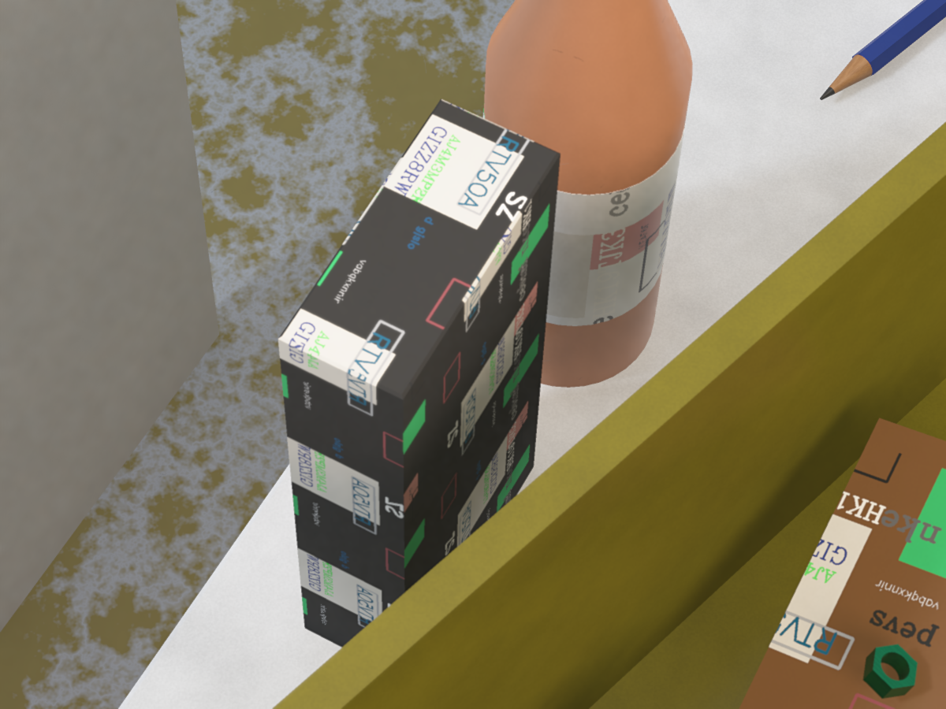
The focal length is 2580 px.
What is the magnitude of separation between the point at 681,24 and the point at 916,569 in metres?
0.267

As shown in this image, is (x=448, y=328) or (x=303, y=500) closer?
(x=448, y=328)

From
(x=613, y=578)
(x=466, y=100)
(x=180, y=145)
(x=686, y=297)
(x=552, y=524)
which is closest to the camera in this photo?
(x=552, y=524)

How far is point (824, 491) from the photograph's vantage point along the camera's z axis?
0.831m

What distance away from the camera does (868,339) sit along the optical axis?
0.747 m

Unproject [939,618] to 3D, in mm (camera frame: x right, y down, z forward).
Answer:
(132, 74, 729)

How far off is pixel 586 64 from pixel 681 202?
18.2cm

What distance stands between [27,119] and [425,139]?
2.347 ft

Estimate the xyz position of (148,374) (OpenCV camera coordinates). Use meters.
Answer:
(-0.213, 0.013, 1.693)

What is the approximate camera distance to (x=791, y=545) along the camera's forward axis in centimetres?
82.1

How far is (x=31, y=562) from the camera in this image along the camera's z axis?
1.660 m

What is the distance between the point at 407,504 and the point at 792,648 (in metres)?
0.127

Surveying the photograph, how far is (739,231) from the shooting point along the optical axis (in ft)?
2.900

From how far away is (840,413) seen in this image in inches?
30.72

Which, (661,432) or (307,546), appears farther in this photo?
(307,546)

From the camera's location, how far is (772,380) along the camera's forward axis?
70.0 cm

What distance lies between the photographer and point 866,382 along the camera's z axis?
77.8cm

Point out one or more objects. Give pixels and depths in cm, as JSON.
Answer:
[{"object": "box", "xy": [418, 367], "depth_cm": 64.7}]
